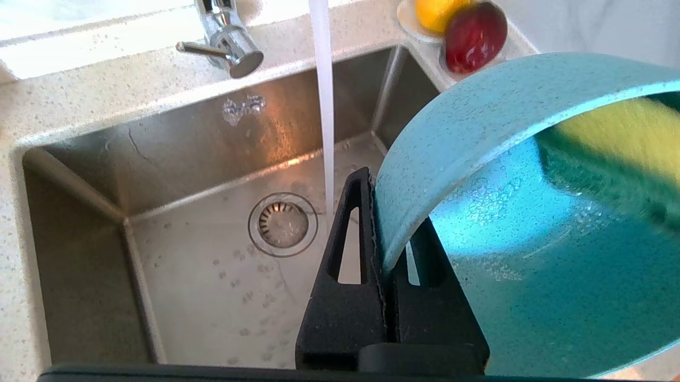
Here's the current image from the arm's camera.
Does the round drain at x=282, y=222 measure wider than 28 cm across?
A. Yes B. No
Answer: B. No
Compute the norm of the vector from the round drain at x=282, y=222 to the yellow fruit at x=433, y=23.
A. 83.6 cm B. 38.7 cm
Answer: B. 38.7 cm
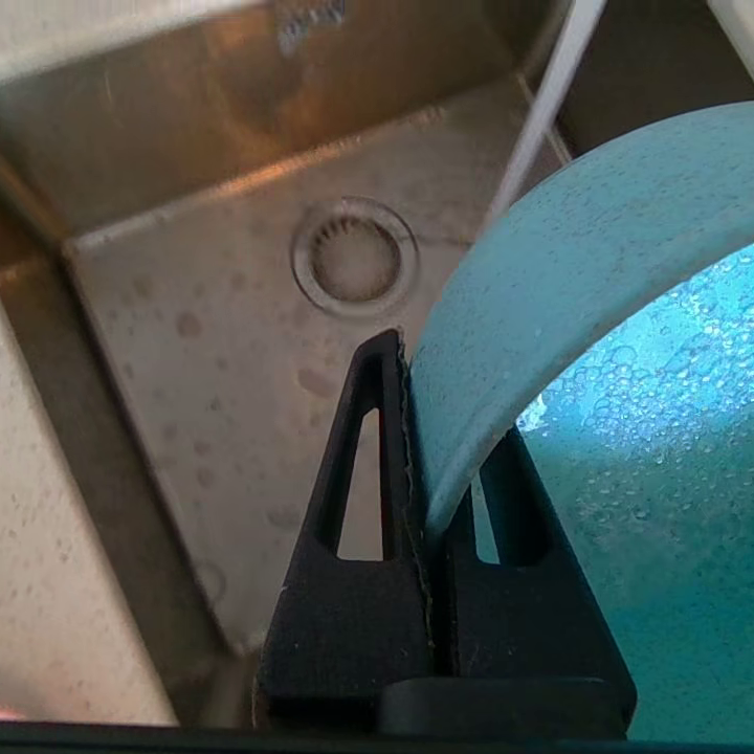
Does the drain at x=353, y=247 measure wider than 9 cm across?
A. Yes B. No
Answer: A. Yes
